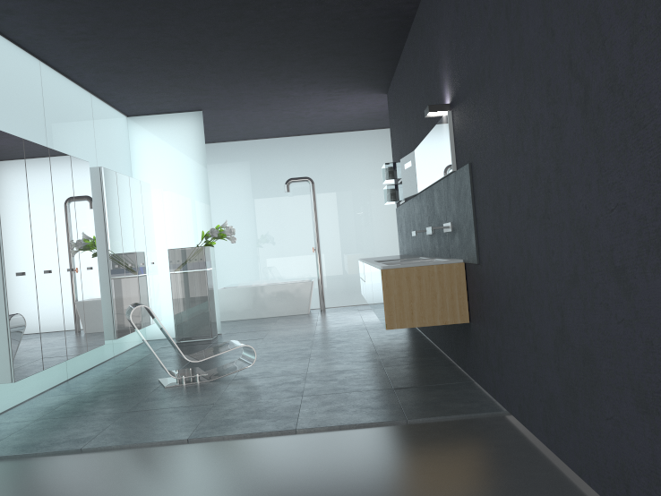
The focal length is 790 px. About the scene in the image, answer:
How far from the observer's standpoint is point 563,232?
3936 millimetres

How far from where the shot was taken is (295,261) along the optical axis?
17199 mm

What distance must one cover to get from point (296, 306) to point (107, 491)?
11.4 m

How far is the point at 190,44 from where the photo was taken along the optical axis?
365 inches

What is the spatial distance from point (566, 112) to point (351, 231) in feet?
44.3

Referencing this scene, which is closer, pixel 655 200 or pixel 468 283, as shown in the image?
pixel 655 200

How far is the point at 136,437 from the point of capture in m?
5.94

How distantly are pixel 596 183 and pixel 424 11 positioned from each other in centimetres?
523

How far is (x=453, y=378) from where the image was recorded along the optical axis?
7.24m

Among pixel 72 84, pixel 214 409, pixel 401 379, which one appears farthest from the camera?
pixel 72 84

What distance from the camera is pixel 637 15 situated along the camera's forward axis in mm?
2826

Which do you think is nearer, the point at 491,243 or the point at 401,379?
the point at 491,243

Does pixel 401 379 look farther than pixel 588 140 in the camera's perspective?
Yes

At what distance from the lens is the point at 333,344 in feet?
34.9

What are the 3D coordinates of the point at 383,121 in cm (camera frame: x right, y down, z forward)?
(109, -260, 1626)

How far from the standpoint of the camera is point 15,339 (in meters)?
6.99

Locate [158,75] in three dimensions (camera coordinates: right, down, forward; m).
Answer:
(-2.30, -2.31, 10.68)

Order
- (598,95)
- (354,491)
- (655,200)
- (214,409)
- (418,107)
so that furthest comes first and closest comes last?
(418,107) > (214,409) > (354,491) > (598,95) > (655,200)

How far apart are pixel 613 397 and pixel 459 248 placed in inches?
145

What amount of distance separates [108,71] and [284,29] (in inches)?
104

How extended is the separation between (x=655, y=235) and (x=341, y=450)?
284 centimetres

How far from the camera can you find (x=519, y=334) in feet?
16.7

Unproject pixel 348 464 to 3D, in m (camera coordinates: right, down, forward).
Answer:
(0.11, 1.30, 4.76)
